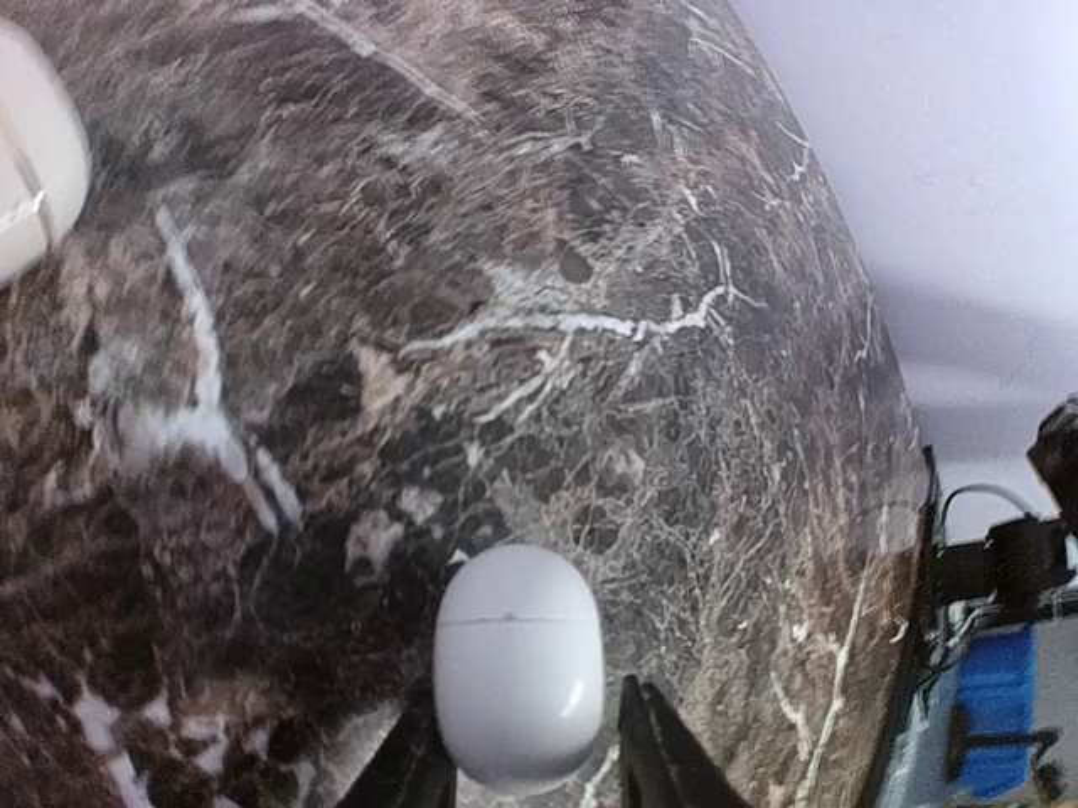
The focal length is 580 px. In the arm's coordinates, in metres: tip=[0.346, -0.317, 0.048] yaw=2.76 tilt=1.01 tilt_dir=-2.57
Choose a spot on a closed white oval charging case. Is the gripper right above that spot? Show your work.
Closed white oval charging case: at (521, 665)
Where the gripper would land: (539, 712)
Gap right in the picture: about -0.010 m
Gap up in the picture: about 0.010 m
Picture right, in the arm's axes = (cos(yaw), sin(yaw)) = (cos(2.76), sin(2.76)) = (-0.928, 0.372)
Picture up, in the arm's axes = (-sin(yaw), cos(yaw)) = (-0.372, -0.928)
Move = gap right * picture right + gap up * picture up = -0.010 * (-0.928, 0.372) + 0.010 * (-0.372, -0.928) = (0.006, -0.013) m
New position = tip + move = (0.346, -0.317) + (0.006, -0.013) = (0.352, -0.330) m
Distance to move = sqrt(0.006^2 + (-0.013)^2) = 0.014 m
Lined up (within 0.02 m)? 0.014 < 0.02, so yes
